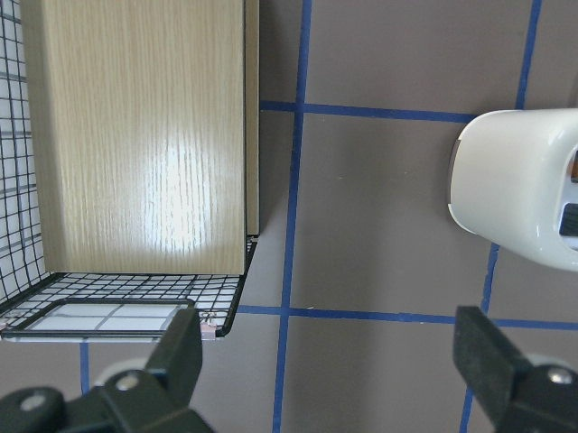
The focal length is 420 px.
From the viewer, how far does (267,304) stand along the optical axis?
49.0 centimetres

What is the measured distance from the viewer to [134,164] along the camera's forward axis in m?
0.367

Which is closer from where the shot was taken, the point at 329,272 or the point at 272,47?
the point at 272,47

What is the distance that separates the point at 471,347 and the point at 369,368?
1.317ft

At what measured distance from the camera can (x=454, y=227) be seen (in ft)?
1.583

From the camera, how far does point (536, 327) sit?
50.0cm

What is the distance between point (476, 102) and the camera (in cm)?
46.4

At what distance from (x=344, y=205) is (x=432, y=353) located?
21.0cm

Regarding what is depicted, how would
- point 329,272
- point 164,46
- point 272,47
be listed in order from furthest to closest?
point 329,272 → point 272,47 → point 164,46

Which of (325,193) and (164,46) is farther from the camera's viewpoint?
(325,193)

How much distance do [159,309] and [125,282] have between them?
0.077m

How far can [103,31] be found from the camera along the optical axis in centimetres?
34.9

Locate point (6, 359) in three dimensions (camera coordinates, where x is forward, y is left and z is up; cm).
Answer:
(49.1, 33.9, -17.0)

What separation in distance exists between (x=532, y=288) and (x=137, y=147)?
463mm

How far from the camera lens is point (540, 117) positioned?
0.347 metres

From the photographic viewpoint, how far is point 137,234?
0.379 meters

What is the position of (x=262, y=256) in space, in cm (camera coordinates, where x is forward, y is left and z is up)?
(48.1, 3.5, -4.7)

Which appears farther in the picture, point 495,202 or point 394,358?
point 394,358

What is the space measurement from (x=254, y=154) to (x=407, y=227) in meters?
0.196

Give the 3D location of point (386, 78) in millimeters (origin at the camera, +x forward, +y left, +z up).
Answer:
(460, -103, 151)

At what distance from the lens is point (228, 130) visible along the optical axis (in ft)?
1.256

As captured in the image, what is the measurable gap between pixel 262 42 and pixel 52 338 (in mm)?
342

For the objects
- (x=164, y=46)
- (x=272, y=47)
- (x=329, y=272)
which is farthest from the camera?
(x=329, y=272)
